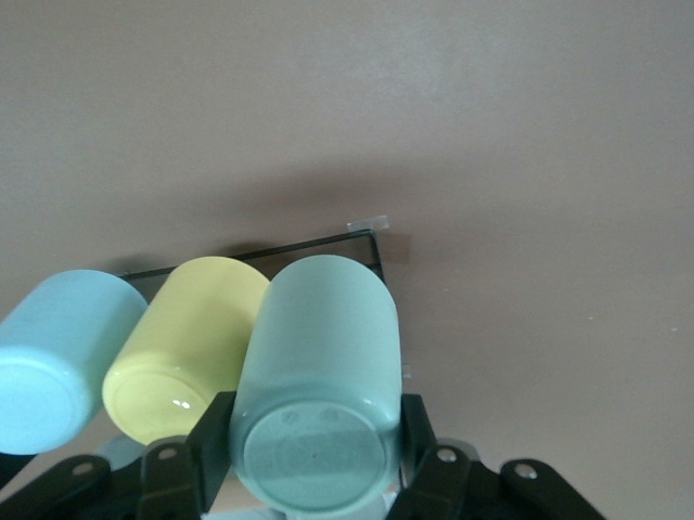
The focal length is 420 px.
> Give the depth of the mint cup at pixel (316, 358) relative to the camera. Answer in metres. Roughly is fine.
The mint cup at pixel (316, 358) sits about 0.14 metres away.
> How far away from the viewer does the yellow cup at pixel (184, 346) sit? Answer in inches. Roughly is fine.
About 7 inches.
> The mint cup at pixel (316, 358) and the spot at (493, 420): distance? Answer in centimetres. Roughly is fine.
Roughly 30 centimetres in a straight line.
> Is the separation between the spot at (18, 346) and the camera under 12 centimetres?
nope
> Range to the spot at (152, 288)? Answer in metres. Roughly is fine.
I'd estimate 0.34 metres.
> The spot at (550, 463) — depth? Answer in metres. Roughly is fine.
0.39 metres, roughly.
